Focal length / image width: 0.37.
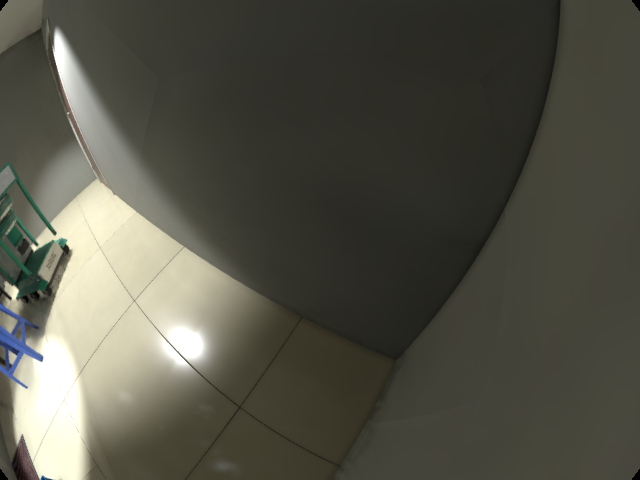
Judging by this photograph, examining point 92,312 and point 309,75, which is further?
point 92,312

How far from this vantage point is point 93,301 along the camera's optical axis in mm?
937

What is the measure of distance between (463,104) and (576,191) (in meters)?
0.146

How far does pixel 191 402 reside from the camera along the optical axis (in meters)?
0.645

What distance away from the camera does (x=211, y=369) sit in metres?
0.743

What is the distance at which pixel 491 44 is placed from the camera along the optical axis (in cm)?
12.2

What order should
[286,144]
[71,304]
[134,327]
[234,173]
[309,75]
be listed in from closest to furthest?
[309,75] → [286,144] → [234,173] → [134,327] → [71,304]

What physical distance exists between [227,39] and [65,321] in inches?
71.44

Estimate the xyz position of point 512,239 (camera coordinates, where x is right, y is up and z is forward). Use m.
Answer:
(0.192, 0.001, 0.182)

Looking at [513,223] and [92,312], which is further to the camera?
[92,312]

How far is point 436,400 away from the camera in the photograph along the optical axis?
0.204 metres

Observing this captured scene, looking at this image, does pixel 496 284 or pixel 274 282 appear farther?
pixel 274 282

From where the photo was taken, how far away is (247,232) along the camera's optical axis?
0.619 metres

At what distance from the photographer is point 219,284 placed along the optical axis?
39.76 inches

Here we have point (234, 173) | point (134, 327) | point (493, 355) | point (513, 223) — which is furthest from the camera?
point (134, 327)

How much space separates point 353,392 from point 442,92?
824 millimetres

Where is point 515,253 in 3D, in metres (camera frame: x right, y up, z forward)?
(0.181, -0.012, 0.167)

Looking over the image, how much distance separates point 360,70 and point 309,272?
18.48 inches

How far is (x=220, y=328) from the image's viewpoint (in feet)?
2.829

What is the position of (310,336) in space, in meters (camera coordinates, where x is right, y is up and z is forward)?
(-0.035, -0.358, 0.831)

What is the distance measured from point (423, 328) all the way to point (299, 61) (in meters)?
0.578

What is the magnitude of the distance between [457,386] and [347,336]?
2.130 feet

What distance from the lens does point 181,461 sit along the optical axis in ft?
1.556
